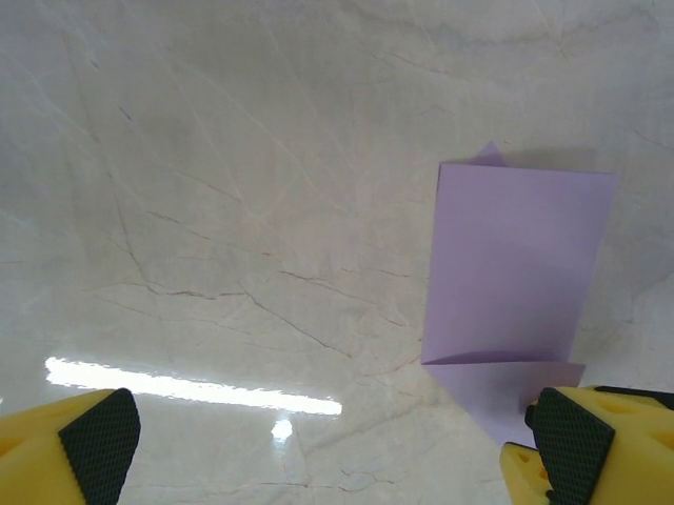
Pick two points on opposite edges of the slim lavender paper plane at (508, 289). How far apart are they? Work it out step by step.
True span ≈ 14.9 cm
Opposite edges: (484, 429), (529, 170)
Span in the image = sqrt((529 - 484)^2 + (429 - 170)^2) = 263 px
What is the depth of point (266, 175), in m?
0.156
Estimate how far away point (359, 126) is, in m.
0.167
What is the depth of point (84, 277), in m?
0.139
